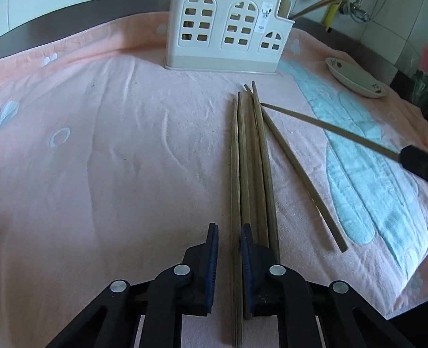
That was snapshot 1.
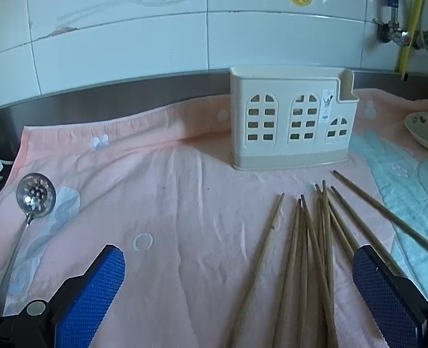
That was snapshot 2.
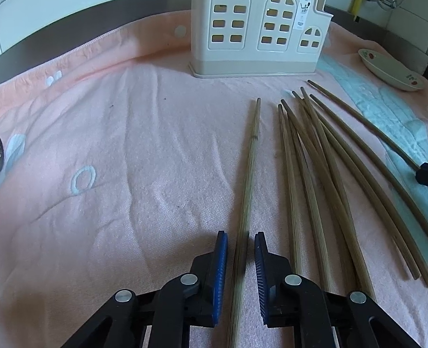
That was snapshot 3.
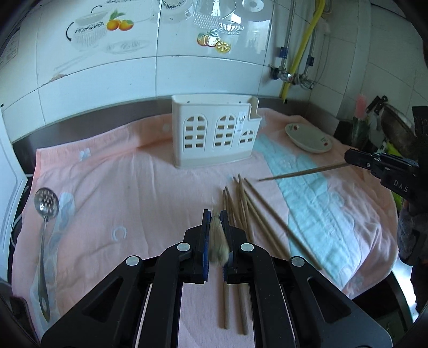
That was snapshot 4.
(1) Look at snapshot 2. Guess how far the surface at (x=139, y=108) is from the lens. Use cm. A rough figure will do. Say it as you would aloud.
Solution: forty-eight centimetres
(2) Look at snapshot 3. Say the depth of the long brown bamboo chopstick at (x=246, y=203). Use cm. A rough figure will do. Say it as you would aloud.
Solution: fourteen centimetres
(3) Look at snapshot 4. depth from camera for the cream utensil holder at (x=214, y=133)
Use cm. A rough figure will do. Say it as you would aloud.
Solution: thirty-two centimetres
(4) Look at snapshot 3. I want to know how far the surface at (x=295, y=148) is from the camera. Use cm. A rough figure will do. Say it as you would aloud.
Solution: seventeen centimetres
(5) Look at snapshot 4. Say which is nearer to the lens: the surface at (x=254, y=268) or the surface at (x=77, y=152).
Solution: the surface at (x=254, y=268)
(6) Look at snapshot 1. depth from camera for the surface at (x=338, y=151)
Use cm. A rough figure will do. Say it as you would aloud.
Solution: twenty-one centimetres
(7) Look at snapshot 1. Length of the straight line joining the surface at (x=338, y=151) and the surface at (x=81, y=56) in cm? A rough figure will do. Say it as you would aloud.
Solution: forty-three centimetres
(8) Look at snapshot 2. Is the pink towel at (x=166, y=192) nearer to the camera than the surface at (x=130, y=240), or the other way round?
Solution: the surface at (x=130, y=240)
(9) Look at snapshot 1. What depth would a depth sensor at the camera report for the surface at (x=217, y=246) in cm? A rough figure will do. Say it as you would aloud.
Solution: ten centimetres
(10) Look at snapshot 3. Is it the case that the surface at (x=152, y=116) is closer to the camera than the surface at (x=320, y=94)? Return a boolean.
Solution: true
